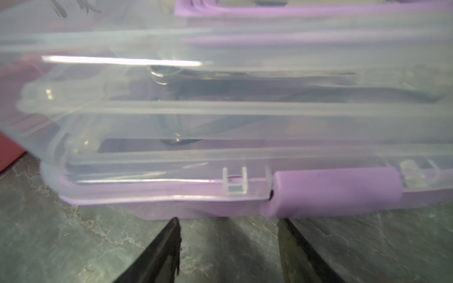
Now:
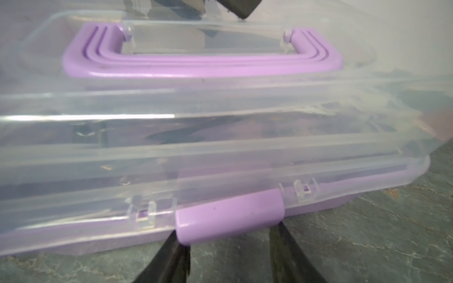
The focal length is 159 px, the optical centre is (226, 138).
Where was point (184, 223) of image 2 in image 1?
moved
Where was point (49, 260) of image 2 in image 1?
[103, 224]
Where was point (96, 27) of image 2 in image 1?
out of view
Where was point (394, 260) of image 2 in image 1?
out of view
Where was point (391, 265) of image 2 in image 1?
out of view
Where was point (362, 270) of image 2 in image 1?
out of view
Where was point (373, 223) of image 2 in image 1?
out of view
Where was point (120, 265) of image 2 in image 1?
hidden
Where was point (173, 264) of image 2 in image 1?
on the gripper
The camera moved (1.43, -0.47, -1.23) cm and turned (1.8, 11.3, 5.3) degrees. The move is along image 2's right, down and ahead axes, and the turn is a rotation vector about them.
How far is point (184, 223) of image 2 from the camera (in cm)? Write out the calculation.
Same point in image 1: it moved, so can't triangulate
Depth ≈ 6.8 cm
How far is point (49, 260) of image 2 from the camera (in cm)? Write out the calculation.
Same point in image 1: (103, 224)
Lens distortion: small, but non-square pixels can throw off triangulation
Depth ≈ 12.2 cm
